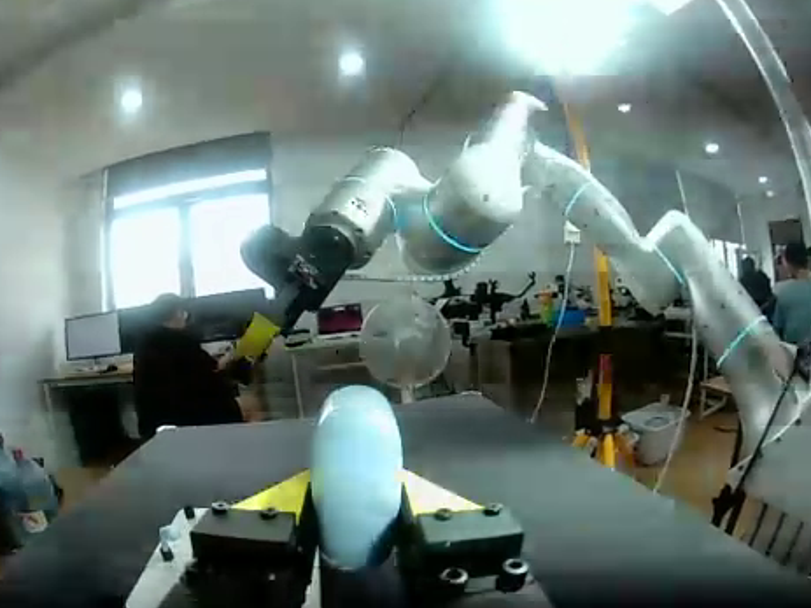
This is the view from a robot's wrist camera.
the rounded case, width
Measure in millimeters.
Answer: 25 mm
